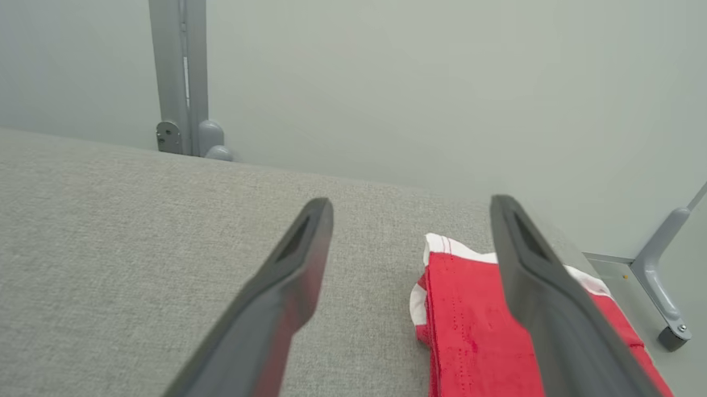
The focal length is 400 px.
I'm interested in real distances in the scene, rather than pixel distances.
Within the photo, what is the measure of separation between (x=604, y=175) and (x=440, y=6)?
1.510ft

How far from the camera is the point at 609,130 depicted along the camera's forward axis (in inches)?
25.78

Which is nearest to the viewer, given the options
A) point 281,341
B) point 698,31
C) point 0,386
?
point 281,341

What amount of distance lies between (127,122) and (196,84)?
12.7cm

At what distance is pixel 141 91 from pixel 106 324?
1.545 feet

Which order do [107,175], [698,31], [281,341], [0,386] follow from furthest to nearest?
[698,31], [107,175], [0,386], [281,341]

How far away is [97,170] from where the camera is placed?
1.109 feet

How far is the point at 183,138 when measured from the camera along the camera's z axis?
65.3cm

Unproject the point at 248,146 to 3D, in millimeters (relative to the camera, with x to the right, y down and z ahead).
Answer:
(-172, -87, 673)

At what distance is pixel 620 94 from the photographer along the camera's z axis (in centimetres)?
61.4

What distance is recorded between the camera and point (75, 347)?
0.22 meters

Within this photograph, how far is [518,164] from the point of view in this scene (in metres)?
0.70

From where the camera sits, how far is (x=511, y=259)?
0.09 m

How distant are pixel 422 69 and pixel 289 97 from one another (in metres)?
0.21

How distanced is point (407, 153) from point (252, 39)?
0.30m

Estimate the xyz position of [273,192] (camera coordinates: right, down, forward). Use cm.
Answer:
(-6.9, -0.5, 35.6)

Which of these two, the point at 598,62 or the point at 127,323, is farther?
the point at 598,62

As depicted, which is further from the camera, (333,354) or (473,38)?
(473,38)

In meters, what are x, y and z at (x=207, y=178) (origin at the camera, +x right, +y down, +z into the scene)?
(-0.126, -0.018, 0.358)

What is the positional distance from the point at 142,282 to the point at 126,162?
0.14 m

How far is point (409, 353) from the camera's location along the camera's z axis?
0.840 ft

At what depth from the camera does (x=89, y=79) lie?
59.3cm
